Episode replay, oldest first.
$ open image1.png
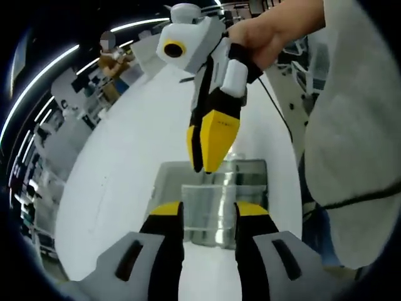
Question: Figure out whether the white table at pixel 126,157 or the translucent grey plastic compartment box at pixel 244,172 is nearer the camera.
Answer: The translucent grey plastic compartment box

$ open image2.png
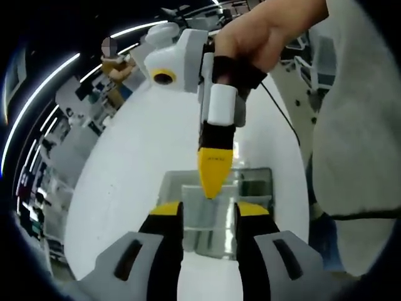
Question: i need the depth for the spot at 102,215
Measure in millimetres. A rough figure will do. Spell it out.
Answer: Three hundred thirty-one millimetres

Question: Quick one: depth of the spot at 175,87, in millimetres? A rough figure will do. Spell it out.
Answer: One hundred fifty millimetres

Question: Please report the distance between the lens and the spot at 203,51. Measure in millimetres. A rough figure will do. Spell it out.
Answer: One hundred four millimetres

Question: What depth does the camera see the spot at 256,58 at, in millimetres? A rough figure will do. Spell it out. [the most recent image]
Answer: One hundred twenty-three millimetres

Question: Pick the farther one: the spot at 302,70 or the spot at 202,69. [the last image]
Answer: The spot at 302,70

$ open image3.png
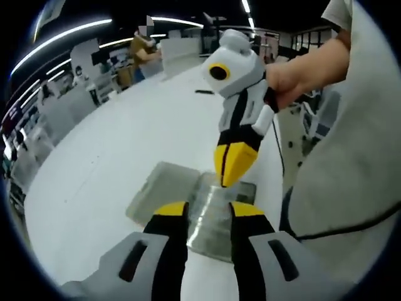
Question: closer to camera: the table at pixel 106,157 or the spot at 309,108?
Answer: The table at pixel 106,157

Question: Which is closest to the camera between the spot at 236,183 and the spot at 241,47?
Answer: The spot at 241,47

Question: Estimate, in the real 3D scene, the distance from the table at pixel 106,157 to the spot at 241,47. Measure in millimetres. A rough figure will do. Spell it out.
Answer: Five hundred one millimetres

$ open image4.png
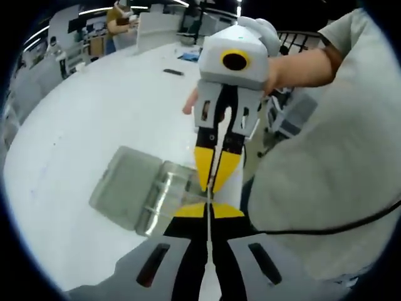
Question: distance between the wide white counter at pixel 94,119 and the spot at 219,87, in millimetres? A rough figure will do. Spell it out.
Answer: Four hundred thirty millimetres

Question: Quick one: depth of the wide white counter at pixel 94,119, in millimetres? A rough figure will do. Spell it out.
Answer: Three hundred twenty-two millimetres

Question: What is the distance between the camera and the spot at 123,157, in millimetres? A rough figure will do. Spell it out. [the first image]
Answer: Four hundred twenty-four millimetres

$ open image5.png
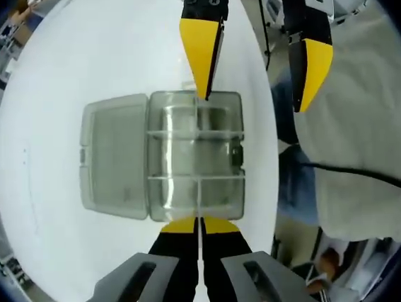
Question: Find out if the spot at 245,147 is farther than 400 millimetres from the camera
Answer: No

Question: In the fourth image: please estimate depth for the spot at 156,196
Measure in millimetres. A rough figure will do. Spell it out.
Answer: Two hundred fifty-four millimetres

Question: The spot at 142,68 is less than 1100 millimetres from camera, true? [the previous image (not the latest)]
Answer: Yes

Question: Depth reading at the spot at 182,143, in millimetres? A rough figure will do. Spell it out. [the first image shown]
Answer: Three hundred eighty millimetres

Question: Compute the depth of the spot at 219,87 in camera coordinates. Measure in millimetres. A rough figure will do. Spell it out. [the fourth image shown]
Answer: One hundred forty-seven millimetres

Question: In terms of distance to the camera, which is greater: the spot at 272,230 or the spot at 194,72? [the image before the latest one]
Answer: The spot at 194,72

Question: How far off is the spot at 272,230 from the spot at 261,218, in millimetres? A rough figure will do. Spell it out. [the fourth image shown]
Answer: Forty-four millimetres

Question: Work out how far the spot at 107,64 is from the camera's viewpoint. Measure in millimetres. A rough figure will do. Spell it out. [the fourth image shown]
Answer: Five hundred ninety-four millimetres

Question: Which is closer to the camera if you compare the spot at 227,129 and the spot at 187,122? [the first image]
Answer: The spot at 227,129

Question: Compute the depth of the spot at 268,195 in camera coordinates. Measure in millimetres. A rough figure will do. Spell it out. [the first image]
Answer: Two hundred twenty-nine millimetres

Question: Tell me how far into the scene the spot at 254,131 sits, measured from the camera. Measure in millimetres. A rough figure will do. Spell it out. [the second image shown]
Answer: Three hundred thirty millimetres

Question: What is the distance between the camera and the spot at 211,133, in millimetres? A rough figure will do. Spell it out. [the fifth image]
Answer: One hundred seventy-three millimetres

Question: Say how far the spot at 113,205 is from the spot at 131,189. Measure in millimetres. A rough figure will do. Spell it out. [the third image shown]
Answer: Seventy-two millimetres

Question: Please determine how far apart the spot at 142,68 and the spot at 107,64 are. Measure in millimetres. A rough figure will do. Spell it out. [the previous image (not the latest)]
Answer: Three hundred forty-seven millimetres

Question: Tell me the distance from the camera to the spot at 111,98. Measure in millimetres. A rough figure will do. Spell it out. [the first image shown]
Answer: Two thousand nine hundred seventy millimetres

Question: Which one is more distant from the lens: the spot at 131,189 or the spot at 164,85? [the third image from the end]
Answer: The spot at 164,85

